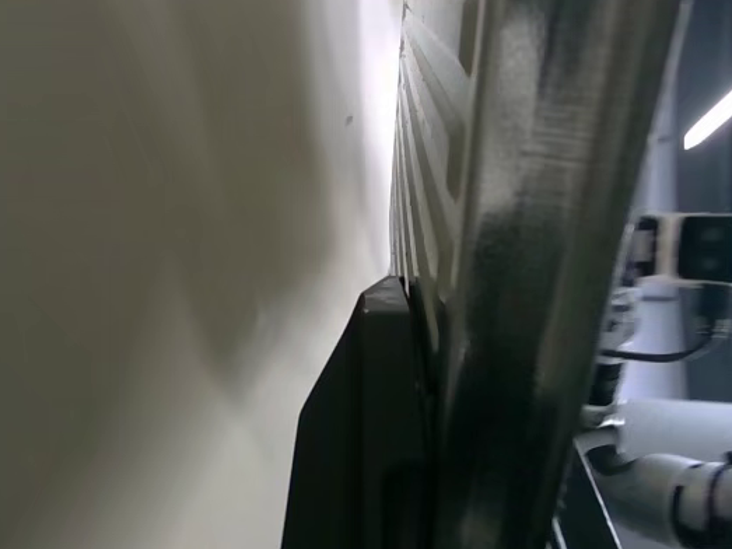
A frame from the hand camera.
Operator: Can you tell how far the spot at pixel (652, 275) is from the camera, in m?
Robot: Approximately 0.327 m.
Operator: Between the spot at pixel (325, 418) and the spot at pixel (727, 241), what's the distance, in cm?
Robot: Approximately 32.0 cm.
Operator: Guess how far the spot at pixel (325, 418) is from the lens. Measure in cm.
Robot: Approximately 6.7 cm.
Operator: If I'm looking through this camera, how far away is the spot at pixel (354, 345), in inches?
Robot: Approximately 2.9 in.
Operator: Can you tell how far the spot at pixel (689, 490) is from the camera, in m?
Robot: Approximately 0.368 m.
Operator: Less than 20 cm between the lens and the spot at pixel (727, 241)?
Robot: No.
